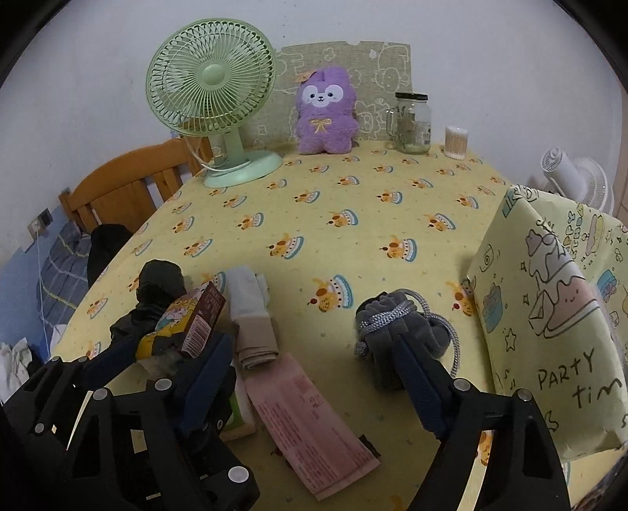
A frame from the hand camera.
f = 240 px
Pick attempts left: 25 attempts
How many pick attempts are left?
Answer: There are 25 attempts left.
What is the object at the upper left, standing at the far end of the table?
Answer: a green fan
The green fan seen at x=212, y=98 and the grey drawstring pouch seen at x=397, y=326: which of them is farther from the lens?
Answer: the green fan
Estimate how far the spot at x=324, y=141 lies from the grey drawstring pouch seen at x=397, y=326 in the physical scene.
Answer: roughly 463 mm
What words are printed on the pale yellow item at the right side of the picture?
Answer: Party time
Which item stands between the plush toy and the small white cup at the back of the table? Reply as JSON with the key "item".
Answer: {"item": "glass jar with a black lid"}
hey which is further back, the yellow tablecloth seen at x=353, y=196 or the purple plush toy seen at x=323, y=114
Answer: the purple plush toy
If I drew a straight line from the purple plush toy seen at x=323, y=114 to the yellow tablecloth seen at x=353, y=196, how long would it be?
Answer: roughly 253 mm
